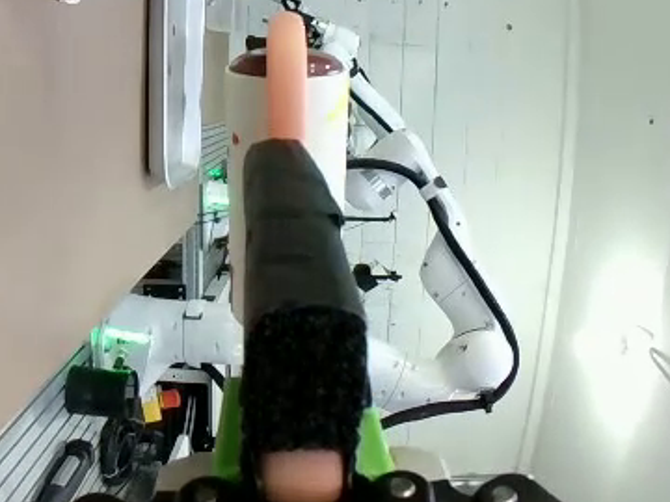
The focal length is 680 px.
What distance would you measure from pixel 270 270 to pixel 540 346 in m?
4.511

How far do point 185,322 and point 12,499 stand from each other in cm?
45.4

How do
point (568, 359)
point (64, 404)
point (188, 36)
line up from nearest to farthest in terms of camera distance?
point (64, 404)
point (188, 36)
point (568, 359)

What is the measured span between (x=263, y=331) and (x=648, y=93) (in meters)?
3.314

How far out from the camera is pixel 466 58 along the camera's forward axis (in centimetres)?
404.5

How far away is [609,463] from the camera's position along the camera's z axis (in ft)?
10.217

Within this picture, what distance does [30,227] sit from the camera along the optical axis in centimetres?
50.3

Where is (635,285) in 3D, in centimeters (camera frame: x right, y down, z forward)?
(146.5, 18.6, 307.7)

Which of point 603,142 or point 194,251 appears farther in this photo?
point 603,142

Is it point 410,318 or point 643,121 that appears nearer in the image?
point 643,121

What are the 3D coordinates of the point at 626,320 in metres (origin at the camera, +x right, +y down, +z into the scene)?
(1.445, 0.360, 3.137)

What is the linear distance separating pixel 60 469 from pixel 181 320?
0.338 m

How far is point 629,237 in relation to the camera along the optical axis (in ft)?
10.375

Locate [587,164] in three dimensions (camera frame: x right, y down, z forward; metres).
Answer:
(1.505, -0.485, 3.810)

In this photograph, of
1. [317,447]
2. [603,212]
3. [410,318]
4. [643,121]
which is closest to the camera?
[317,447]

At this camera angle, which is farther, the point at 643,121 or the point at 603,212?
the point at 603,212

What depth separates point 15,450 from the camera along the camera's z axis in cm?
78.7

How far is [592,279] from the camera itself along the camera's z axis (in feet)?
11.913

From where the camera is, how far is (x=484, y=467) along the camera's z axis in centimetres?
457.7

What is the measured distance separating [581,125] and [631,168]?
82.3cm

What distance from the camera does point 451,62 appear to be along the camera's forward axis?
13.300ft

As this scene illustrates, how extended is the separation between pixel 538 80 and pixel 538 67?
0.269ft

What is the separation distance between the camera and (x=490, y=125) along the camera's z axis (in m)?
4.122
